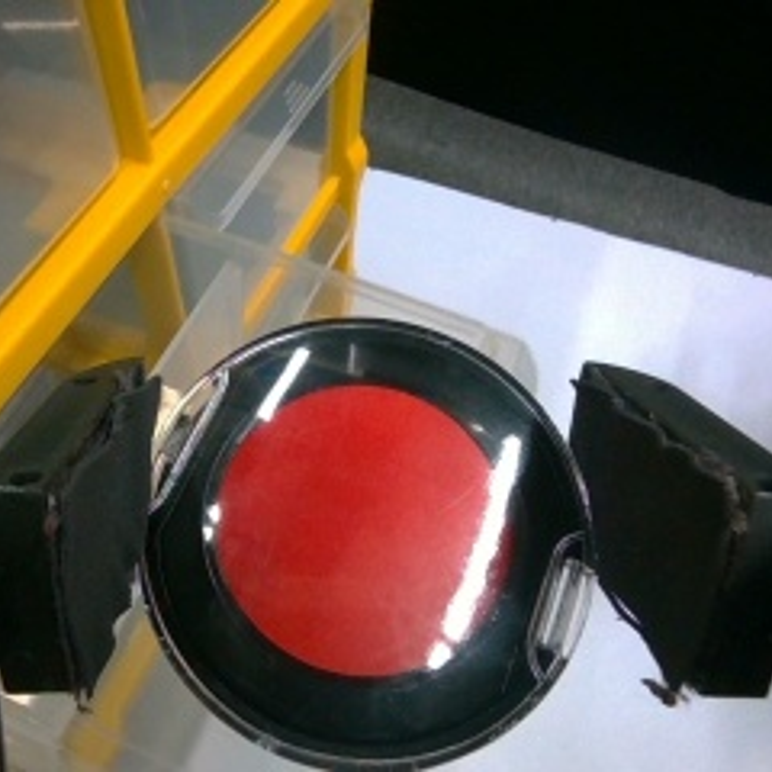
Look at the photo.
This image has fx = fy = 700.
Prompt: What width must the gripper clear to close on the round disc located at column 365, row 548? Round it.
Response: Best guess: 3 centimetres.

